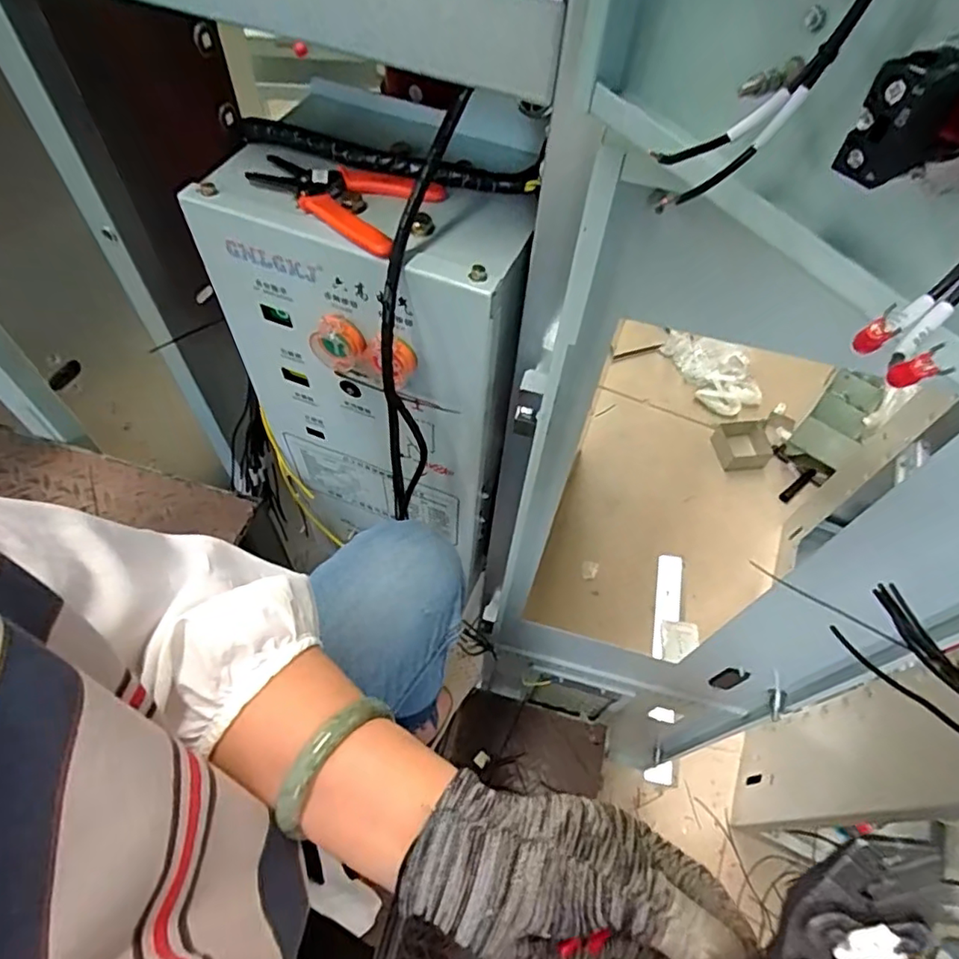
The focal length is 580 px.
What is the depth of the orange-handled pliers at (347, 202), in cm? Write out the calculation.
Opposite edges: (267, 159), (447, 196)
Physical size across the view: about 14.5 cm
Size in the image = sqrt((447 - 267)^2 + (196 - 159)^2) = 184 px
Distance from the camera = focal length * physical size / size in the image = 580 * 14.5 / 184 = 45.7 cm
